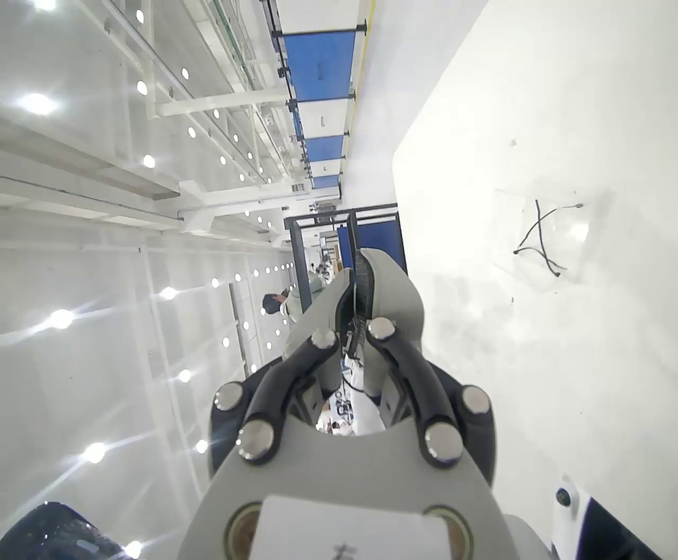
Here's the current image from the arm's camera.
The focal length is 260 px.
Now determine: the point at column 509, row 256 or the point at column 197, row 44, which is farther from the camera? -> The point at column 197, row 44
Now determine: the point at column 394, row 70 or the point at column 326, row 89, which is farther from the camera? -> The point at column 326, row 89
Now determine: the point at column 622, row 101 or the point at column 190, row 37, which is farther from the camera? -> The point at column 190, row 37
